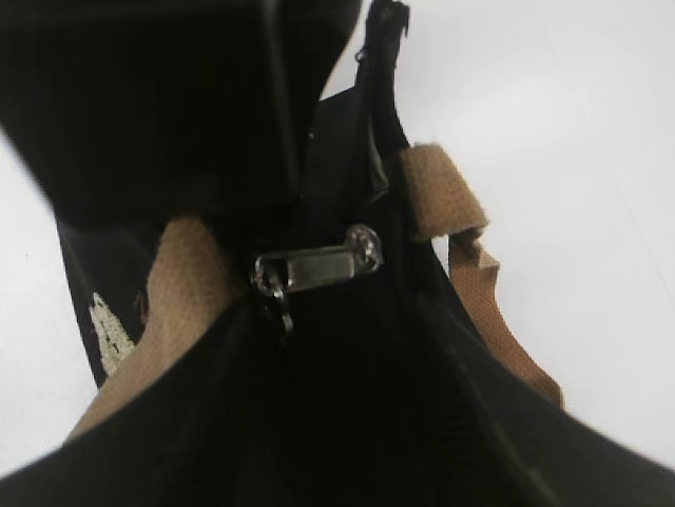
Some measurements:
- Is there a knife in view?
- no
